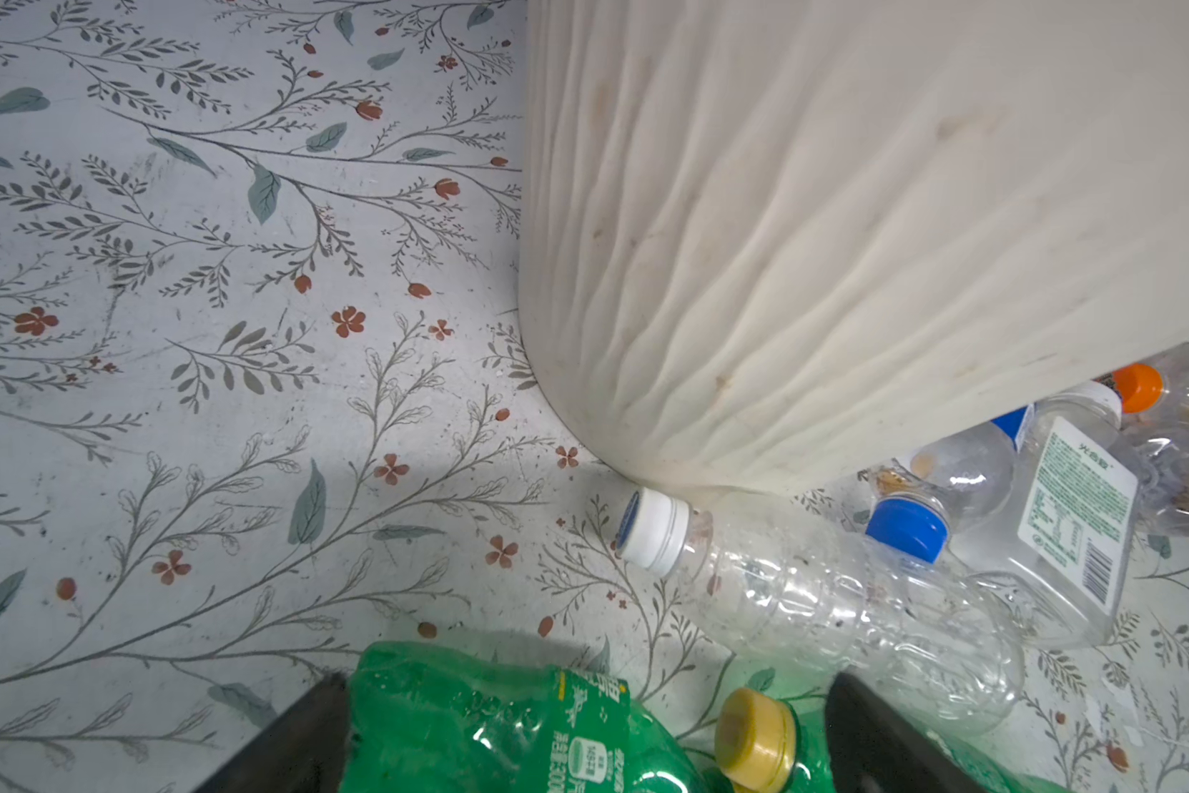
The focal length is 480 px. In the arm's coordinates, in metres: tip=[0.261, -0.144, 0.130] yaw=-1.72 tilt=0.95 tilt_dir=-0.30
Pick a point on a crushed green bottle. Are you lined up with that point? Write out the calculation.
Crushed green bottle: at (492, 749)
Spot straight below the gripper: (530, 700)
Offset right in the image ≈ -0.012 m
Offset up in the image ≈ -0.013 m
Image right, in the arm's axes = (cos(yaw), sin(yaw)) = (cos(-1.72), sin(-1.72)) = (-0.149, -0.989)
Image up, in the arm's axes = (-sin(yaw), cos(yaw)) = (0.989, -0.149)
Move = offset right × image right + offset up × image up = -0.012 × (-0.149, -0.989) + (-0.013) × (0.989, -0.149) = (-0.011, 0.014) m
Target = tip + move = (0.261, -0.144) + (-0.011, 0.014) = (0.250, -0.130) m
Distance to move = √((-0.011)² + 0.014²) = 0.018 m
Lined up (within 0.02 m)? 0.018 < 0.02, so yes
